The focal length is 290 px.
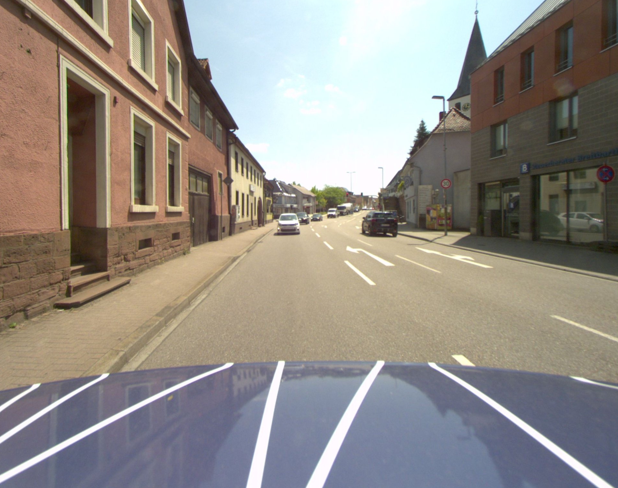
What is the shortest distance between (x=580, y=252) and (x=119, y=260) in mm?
14262

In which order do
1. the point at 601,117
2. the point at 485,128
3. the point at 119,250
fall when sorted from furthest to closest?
the point at 485,128, the point at 601,117, the point at 119,250

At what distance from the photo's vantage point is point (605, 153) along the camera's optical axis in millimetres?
10886

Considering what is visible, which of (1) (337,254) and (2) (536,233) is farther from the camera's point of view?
(2) (536,233)

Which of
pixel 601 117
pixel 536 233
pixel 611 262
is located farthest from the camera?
pixel 536 233

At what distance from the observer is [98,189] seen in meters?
4.94

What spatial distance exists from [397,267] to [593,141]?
30.2 feet

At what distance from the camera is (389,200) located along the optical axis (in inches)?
2130

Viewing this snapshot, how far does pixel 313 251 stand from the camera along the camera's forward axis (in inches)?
469

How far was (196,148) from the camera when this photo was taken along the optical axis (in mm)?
11186

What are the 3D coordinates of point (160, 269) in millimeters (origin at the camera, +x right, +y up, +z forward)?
(-4008, -656, 7567)

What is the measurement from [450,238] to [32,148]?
56.4 ft

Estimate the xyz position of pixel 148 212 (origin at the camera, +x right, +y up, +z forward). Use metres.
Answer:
(-3.91, 0.76, 6.66)

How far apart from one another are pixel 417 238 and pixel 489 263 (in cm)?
840

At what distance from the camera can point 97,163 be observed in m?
4.87

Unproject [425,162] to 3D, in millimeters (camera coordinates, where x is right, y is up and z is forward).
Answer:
(9471, 6911, 24847)

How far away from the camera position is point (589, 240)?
478 inches

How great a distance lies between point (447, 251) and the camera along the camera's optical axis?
1242 centimetres

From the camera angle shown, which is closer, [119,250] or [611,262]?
[119,250]

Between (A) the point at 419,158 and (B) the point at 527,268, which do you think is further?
(A) the point at 419,158

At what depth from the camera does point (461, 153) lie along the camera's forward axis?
24.1 m

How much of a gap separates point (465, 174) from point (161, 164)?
22209 millimetres

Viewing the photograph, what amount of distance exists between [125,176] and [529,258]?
12.0 metres
